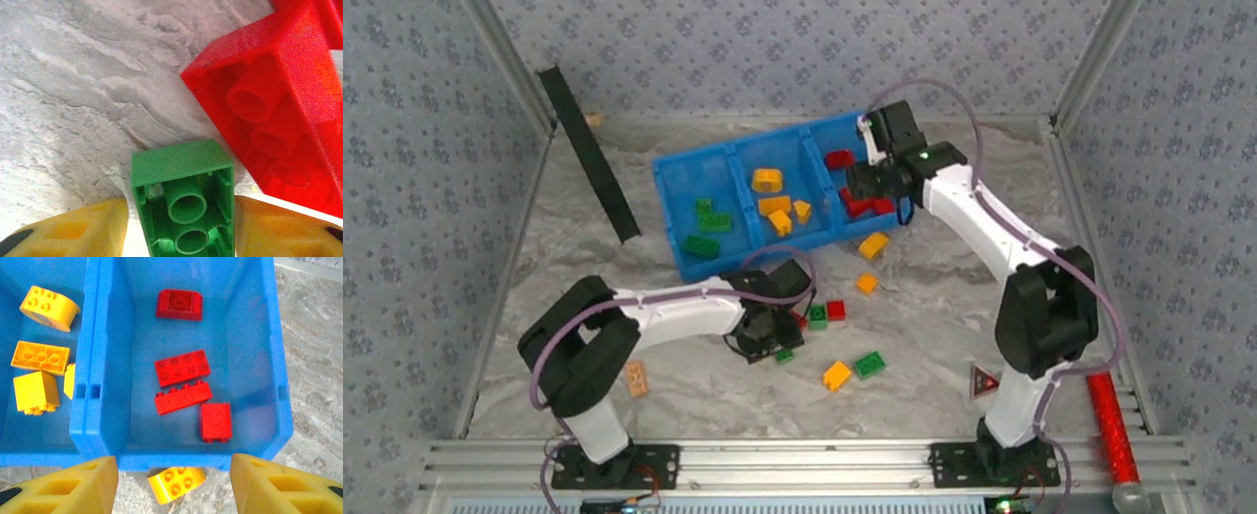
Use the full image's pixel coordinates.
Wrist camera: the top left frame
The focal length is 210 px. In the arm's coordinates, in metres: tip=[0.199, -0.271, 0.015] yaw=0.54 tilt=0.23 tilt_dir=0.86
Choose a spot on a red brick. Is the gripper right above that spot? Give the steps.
Red brick: at (273, 107)
Going straight down, the gripper lands at: (176, 207)
Gap right in the image ≈ 0.021 m
Gap up in the image ≈ 0.051 m
Image right, in the arm's axes = (cos(yaw), sin(yaw)) = (cos(0.54), sin(0.54)) = (0.858, 0.514)
Image up, in the arm's axes = (-sin(yaw), cos(yaw)) = (-0.514, 0.858)
Move = gap right · image right + gap up · image up = 0.021 · (0.858, 0.514) + 0.051 · (-0.514, 0.858) = (-0.008, 0.055) m
Target = tip + move = (0.199, -0.271) + (-0.008, 0.055) = (0.191, -0.216) m
Distance to move = √((-0.008)² + 0.055²) = 0.056 m
Lined up (within 0.02 m)? 0.056 ≥ 0.02, so no
